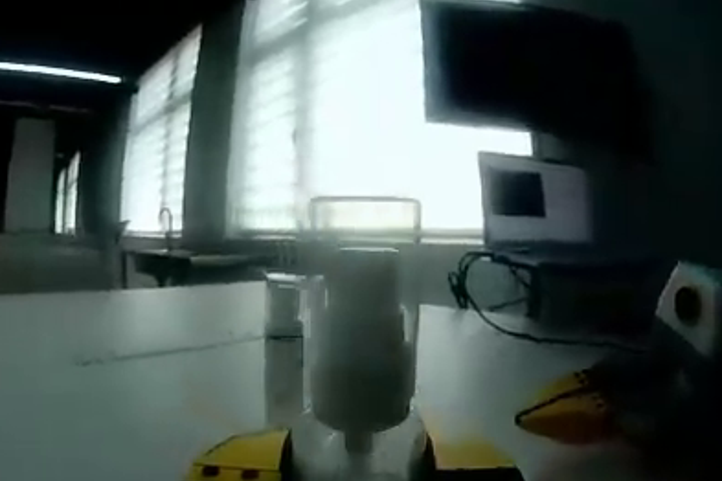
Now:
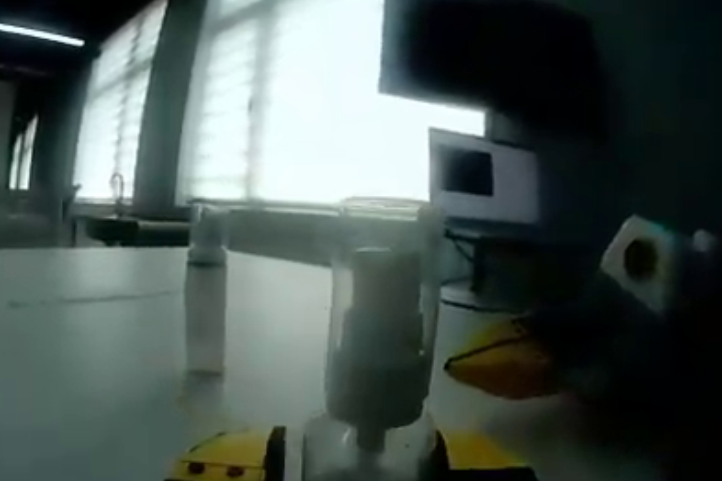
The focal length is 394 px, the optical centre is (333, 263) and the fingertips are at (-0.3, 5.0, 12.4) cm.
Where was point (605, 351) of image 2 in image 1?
[658, 397]
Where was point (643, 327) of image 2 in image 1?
[693, 370]
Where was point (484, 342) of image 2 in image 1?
[551, 394]
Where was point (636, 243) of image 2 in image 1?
[684, 289]
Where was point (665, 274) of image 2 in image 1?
[711, 318]
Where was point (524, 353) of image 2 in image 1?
[587, 402]
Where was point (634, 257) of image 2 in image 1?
[683, 302]
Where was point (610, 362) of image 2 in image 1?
[663, 407]
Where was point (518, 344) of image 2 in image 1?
[582, 394]
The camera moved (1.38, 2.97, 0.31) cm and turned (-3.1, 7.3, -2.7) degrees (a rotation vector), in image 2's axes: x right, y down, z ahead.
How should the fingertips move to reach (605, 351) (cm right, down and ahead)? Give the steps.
Match in image 1: (658, 397)
Lens distortion: too large to triangulate
Depth by eye ~ 19.0 cm
Right of the camera ~ 16.2 cm
Down from the camera ~ 5.3 cm
Offset = (right, down, depth) - fingertips = (16.2, 5.3, 19.0) - (-0.3, 5.0, 12.4) = (16.5, 0.3, 6.6) cm
Would the fingertips close on that exact spot? no
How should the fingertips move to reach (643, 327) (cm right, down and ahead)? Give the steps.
Match in image 1: (693, 370)
Lens distortion: too large to triangulate
Depth by eye ~ 18.1 cm
Right of the camera ~ 18.8 cm
Down from the camera ~ 3.9 cm
Offset = (right, down, depth) - fingertips = (18.8, 3.9, 18.1) - (-0.3, 5.0, 12.4) = (19.1, -1.1, 5.7) cm
Would the fingertips close on that exact spot? no
